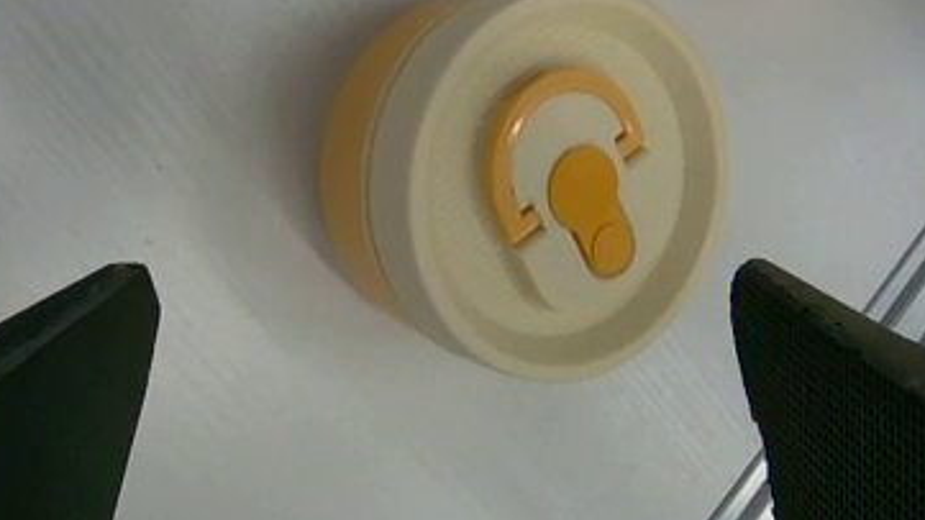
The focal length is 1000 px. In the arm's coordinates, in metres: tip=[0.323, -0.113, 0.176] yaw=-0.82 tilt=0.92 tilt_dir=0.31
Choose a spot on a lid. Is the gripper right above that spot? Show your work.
Lid: at (549, 165)
Where the gripper would land: (174, 196)
Error right in the picture ≈ 0.090 m
Error up in the picture ≈ 0.009 m
Picture right, in the arm's axes = (cos(yaw), sin(yaw)) = (cos(-0.82), sin(-0.82)) = (0.682, -0.731)
Picture up, in the arm's axes = (-sin(yaw), cos(yaw)) = (0.731, 0.682)
Move = error right × picture right + error up × picture up = 0.090 × (0.682, -0.731) + 0.009 × (0.731, 0.682) = (0.068, -0.060) m
Target = tip + move = (0.323, -0.113) + (0.068, -0.060) = (0.391, -0.173) m
Length of the move = √(0.068² + (-0.060)²) = 0.091 m
Lined up (within 0.02 m)? 0.091 ≥ 0.02, so no
